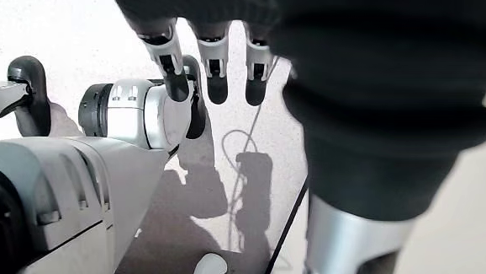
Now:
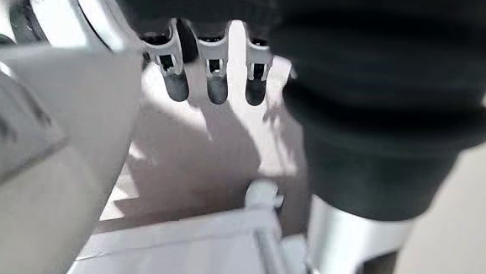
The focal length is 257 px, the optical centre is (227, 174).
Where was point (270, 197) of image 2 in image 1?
out of view
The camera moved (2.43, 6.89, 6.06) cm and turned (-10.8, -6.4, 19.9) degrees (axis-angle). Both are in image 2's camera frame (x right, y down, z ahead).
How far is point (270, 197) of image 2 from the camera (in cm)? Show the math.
Same point in image 1: out of view, so can't triangulate
Estimated depth: about 72.7 cm
